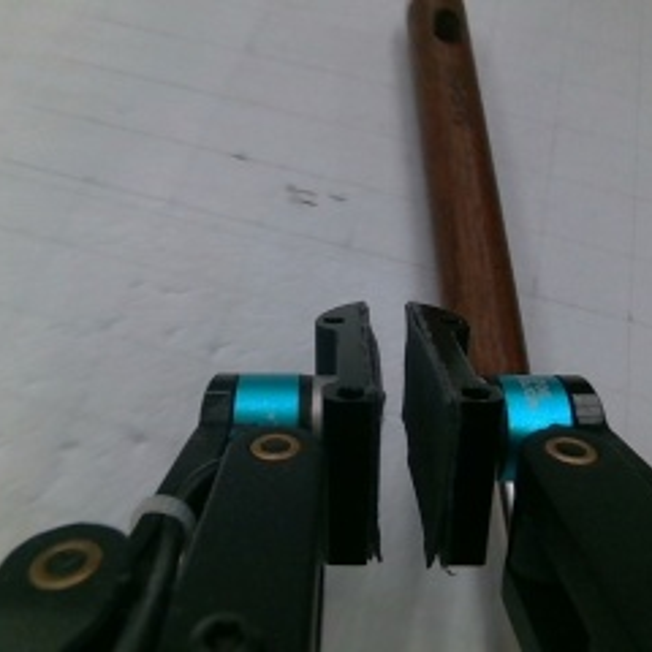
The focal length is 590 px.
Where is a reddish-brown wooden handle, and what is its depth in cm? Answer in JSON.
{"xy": [479, 292], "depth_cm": 12.6}
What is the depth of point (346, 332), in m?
0.090
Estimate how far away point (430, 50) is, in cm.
17.0
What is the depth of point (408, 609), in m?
0.117
